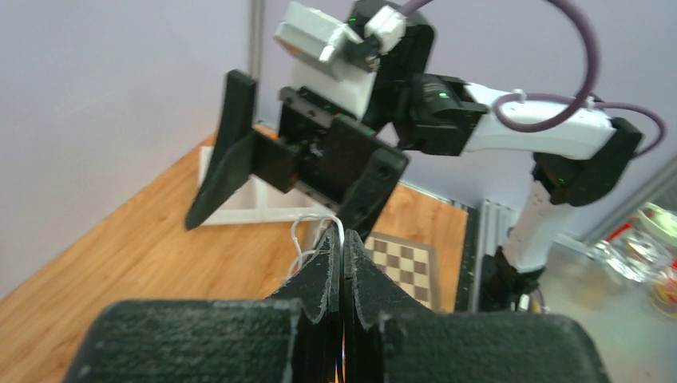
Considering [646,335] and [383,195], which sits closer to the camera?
[383,195]

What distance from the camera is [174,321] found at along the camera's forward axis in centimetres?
3.3

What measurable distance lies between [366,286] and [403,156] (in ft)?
0.50

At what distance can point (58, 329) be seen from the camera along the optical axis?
52.1cm

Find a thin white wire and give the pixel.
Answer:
(340, 230)

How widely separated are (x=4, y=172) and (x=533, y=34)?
93.0 centimetres

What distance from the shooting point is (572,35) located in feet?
2.22

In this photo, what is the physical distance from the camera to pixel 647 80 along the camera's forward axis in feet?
2.20

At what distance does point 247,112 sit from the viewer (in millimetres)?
248

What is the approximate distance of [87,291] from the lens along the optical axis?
56.9 cm

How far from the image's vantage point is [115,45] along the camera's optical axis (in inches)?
21.52

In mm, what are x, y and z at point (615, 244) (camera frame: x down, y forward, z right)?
(129, 882, 701)

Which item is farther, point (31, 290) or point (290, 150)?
point (31, 290)

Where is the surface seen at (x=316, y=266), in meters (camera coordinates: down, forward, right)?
(0.020, 0.098, -0.008)

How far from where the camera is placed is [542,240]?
570mm

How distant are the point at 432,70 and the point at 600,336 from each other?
689mm

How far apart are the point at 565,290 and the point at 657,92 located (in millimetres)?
456

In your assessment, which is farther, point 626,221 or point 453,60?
point 626,221
